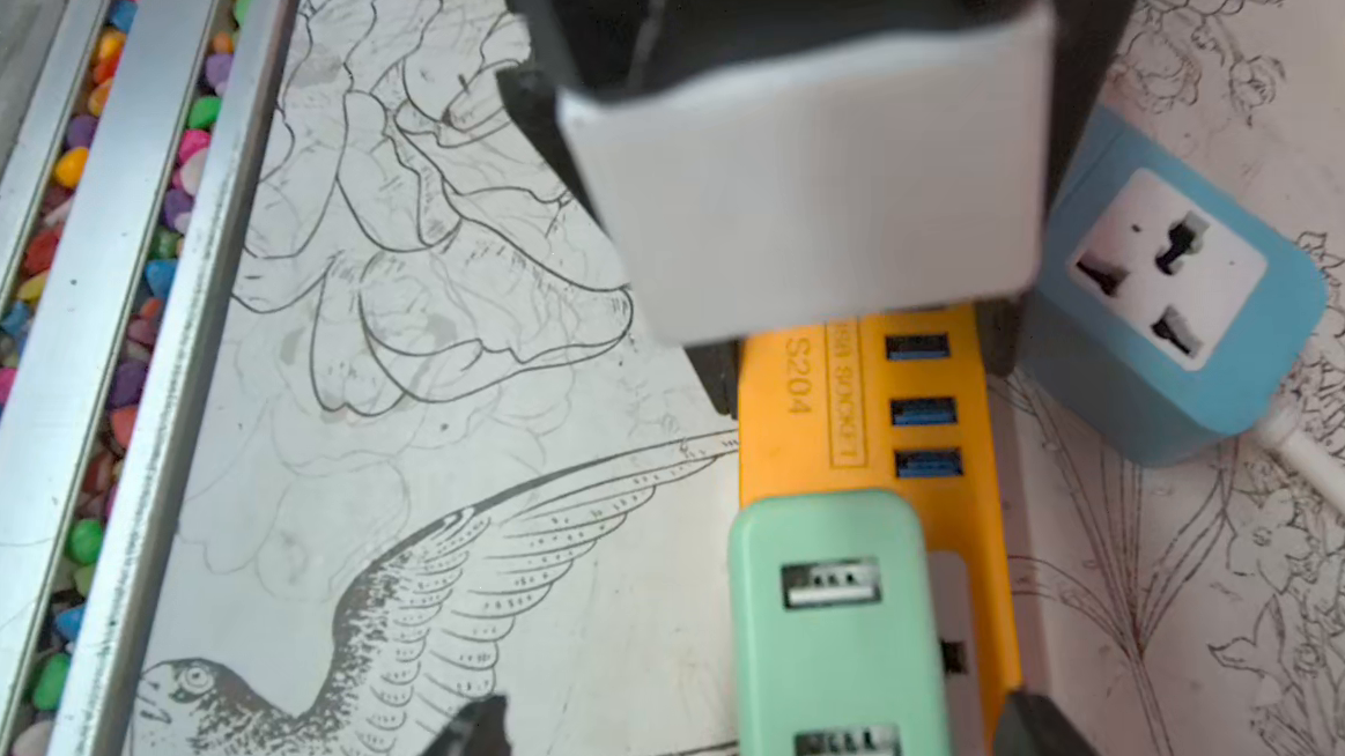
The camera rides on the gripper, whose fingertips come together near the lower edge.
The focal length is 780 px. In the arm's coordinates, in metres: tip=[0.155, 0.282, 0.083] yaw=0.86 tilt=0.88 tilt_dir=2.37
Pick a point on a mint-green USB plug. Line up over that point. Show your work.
Mint-green USB plug: pixel (834, 676)
Spot straight below the gripper: (759, 748)
Gap right in the picture ≈ 0.009 m
Gap up in the picture ≈ 0.008 m
Picture right, in the arm's axes = (cos(yaw), sin(yaw)) = (cos(0.86), sin(0.86)) = (0.652, 0.758)
Picture up, in the arm's axes = (-sin(yaw), cos(yaw)) = (-0.758, 0.652)
Move = gap right × picture right + gap up × picture up = 0.009 × (0.652, 0.758) + 0.008 × (-0.758, 0.652) = (0.000, 0.012) m
New position = tip + move = (0.155, 0.282) + (0.000, 0.012) = (0.155, 0.294) m
Distance to move = √(0.000² + 0.012²) = 0.012 m
Lined up to begin with (within 0.02 m)? 0.012 < 0.02, so yes
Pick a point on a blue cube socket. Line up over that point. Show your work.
Blue cube socket: pixel (1175, 283)
Spot straight below the gripper: (759, 748)
Gap right in the picture ≈ 0.091 m
Gap up in the picture ≈ 0.080 m
Picture right, in the arm's axes = (cos(yaw), sin(yaw)) = (cos(0.86), sin(0.86)) = (0.652, 0.758)
Picture up, in the arm's axes = (-sin(yaw), cos(yaw)) = (-0.758, 0.652)
Move = gap right × picture right + gap up × picture up = 0.091 × (0.652, 0.758) + 0.080 × (-0.758, 0.652) = (-0.001, 0.121) m
New position = tip + move = (0.155, 0.282) + (-0.001, 0.121) = (0.154, 0.403) m
Distance to move = √((-0.001)² + 0.121²) = 0.121 m
Lined up to begin with (within 0.02 m)? 0.121 ≥ 0.02, so no
